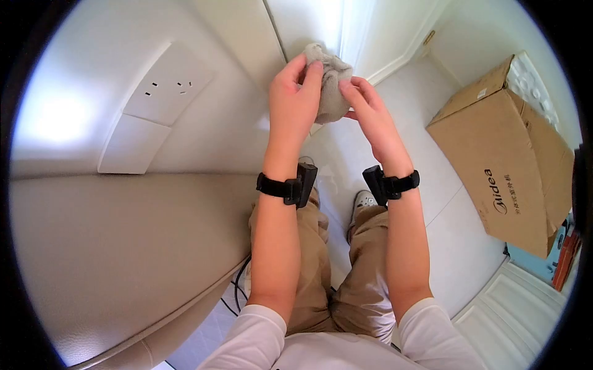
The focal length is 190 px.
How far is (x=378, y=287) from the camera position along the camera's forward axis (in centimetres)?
33.2

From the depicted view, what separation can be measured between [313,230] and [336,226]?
534 millimetres

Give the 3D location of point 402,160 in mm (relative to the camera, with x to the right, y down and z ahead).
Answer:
(151, -45, 241)

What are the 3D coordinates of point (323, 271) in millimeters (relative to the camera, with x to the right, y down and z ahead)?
(61, 188, 414)

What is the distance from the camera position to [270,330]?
0.224 meters

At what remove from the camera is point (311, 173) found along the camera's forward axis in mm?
308

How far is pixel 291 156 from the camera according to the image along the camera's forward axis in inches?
9.50

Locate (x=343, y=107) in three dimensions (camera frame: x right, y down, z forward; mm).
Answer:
(70, -129, 264)

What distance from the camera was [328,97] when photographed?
24.2cm

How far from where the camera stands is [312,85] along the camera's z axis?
209mm

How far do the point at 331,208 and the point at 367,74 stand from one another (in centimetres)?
66.6

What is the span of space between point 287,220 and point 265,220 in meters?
0.032

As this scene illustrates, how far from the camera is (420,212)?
0.855ft

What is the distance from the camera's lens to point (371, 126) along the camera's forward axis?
0.788 ft

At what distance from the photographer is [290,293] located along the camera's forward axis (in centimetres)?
28.5
